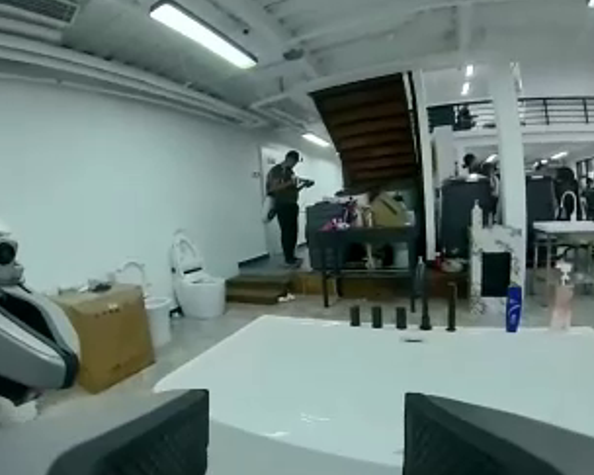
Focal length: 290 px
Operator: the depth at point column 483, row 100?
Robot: Approx. 711.0 cm.
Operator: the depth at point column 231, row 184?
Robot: Approx. 454.2 cm.
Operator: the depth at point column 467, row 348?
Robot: Approx. 95.2 cm.
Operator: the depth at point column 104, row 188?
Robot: Approx. 269.2 cm.
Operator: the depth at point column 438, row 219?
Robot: Approx. 358.1 cm.
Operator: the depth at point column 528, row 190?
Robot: Approx. 280.3 cm.
